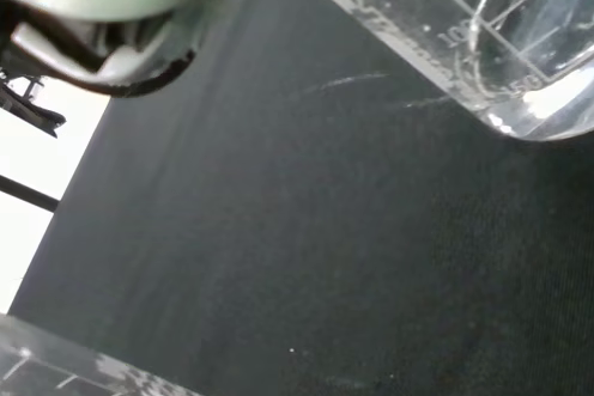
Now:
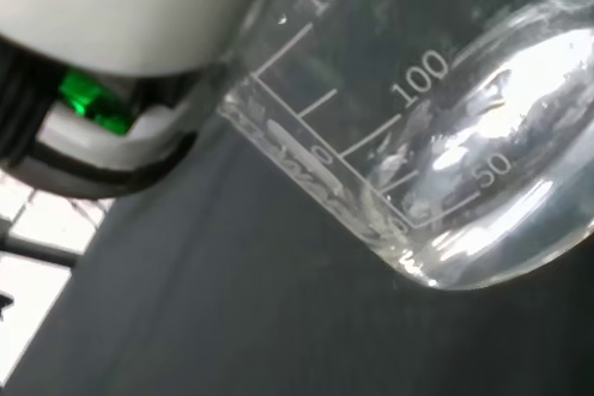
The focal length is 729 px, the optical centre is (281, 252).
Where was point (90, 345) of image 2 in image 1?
[133, 167]
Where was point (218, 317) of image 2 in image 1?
[248, 143]
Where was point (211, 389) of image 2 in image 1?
[242, 212]
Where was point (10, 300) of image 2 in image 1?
[61, 119]
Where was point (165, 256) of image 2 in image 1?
[200, 78]
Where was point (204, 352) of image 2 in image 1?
[235, 176]
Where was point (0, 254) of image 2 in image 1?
[42, 75]
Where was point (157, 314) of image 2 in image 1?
[193, 138]
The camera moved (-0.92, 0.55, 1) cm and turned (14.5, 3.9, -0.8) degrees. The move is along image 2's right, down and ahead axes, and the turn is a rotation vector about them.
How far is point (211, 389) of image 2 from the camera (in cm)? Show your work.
Match in image 1: (242, 212)
Lens distortion: small
With the camera's turn undone = (242, 212) rotated by (-14.5, -3.9, 0.8) degrees = (190, 398)
Parallax in x = 190 - 211 = -21 px
Pixels from centre = 190 - 281 = -91 px
Depth = (focal length * move right - pixels from centre * move ahead) / parallax = (729 * (-0.92) - (-91) * 1) / (-21) = (-670.68 - (-91)) / (-21) = -579.68 / (-21) = 27.6 cm
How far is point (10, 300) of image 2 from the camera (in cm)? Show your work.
Match in image 1: (61, 119)
Lens distortion: small
With the camera's turn undone = (61, 119) rotated by (-14.5, -3.9, 0.8) degrees = (10, 301)
Parallax in y = 301 - 300 = 1 px, too small to triangulate
Depth: about 374.8 cm
